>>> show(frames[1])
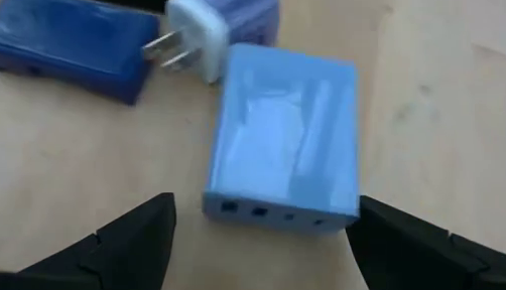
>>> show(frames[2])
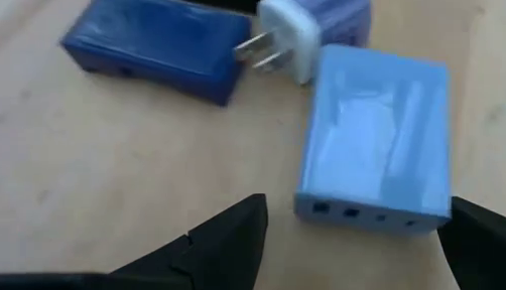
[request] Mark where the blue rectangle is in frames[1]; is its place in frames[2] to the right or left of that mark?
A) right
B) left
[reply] A
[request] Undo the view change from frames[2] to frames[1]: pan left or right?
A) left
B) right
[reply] A
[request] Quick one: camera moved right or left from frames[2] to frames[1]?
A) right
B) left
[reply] A
